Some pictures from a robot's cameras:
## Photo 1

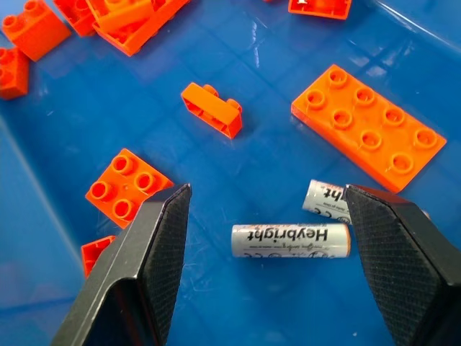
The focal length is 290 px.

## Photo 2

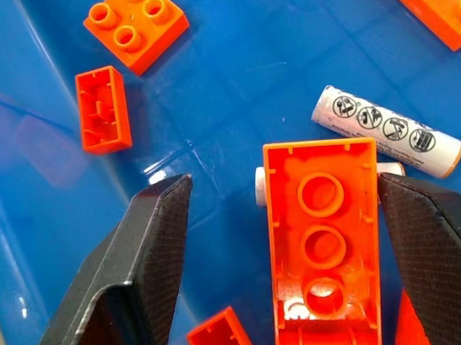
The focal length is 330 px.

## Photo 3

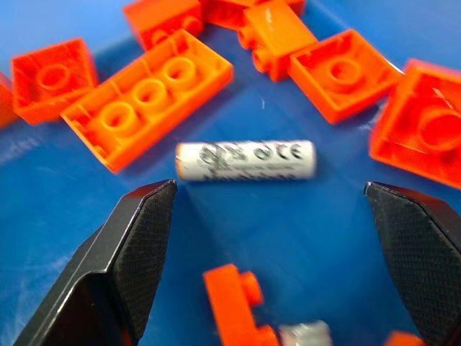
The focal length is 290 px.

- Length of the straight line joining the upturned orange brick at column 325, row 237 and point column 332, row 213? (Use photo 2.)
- 0.8 cm
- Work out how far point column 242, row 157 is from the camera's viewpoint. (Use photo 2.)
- 13.1 cm
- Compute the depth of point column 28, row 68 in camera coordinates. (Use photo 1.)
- 18.8 cm
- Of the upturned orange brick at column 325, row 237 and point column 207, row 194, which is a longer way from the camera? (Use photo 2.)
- point column 207, row 194
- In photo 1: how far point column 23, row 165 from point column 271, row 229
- 13.9 cm
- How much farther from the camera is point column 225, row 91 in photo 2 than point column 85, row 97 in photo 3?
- 3.2 cm
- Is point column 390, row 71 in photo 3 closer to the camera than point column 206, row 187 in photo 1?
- yes
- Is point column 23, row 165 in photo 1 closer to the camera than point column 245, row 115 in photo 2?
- no
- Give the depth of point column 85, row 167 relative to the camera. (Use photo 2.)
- 13.4 cm
